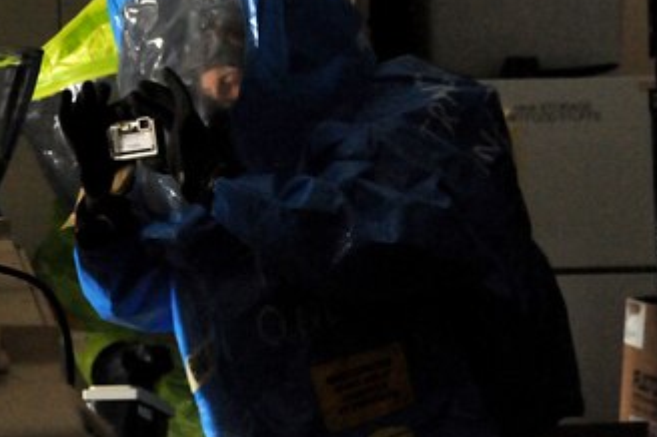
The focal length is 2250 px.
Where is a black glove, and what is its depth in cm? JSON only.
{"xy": [185, 135], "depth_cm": 289.9}
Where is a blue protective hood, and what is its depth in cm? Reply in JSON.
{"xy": [273, 25], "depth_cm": 295.1}
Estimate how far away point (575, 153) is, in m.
4.275
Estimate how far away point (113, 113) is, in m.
2.890
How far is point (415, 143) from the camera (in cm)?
280.2
